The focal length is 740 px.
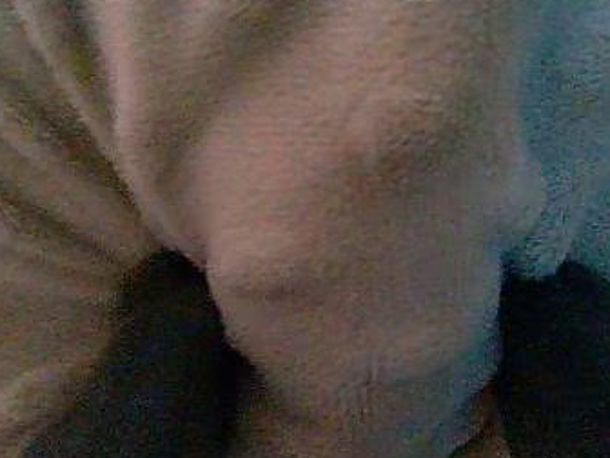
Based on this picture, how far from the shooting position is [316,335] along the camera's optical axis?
0.07 meters

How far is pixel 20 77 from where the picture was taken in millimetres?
86

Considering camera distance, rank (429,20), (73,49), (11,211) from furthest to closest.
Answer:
1. (11,211)
2. (73,49)
3. (429,20)

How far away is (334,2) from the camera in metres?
0.06

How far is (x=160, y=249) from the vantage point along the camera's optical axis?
0.313 ft

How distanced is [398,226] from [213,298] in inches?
1.00

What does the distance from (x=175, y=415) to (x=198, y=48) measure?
32 mm

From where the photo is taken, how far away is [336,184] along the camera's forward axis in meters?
0.06

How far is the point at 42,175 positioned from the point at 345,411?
0.05 m

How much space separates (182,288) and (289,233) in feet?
0.08

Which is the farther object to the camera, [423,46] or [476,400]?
[476,400]

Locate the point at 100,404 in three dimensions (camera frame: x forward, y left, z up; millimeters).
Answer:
(65, 18, -16)

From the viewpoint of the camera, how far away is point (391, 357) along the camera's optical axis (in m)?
0.07

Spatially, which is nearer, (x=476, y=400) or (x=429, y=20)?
(x=429, y=20)

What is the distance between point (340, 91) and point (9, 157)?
54 millimetres

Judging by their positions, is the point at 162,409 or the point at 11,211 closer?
the point at 162,409

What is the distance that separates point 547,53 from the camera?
6.7cm

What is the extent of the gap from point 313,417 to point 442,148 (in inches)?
1.42

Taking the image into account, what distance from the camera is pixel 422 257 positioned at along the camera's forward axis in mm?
65

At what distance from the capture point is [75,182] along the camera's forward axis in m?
0.09

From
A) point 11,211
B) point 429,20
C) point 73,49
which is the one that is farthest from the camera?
point 11,211

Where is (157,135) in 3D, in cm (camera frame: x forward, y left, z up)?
(7.0, 1.4, 0.9)

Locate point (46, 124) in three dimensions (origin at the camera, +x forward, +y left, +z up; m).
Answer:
(0.090, 0.031, 0.013)
